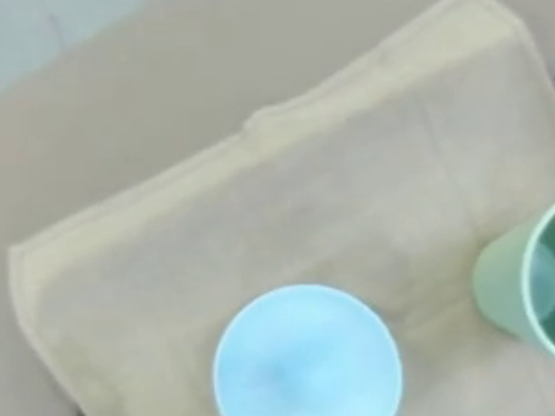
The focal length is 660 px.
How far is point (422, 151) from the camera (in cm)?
44.1
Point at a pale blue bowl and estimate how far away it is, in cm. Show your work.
Location: (306, 361)
Endpoints: (215, 378), (402, 378)
Apparent span = 402 - 215 = 187 px
Actual span ≈ 11.4 cm
Distance from the camera = focal length · actual span / apparent span = 660 · 11.4 / 187 = 40.2 cm
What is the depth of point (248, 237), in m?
0.439
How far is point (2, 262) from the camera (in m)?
0.432
